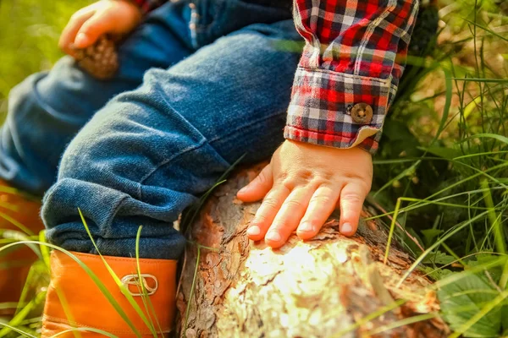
How wide does the shirt cuff measure? Tell me briefly. My estimate is 76 mm.
depth of the shirt cuff
Tell me briefly. Approximately 573 mm.
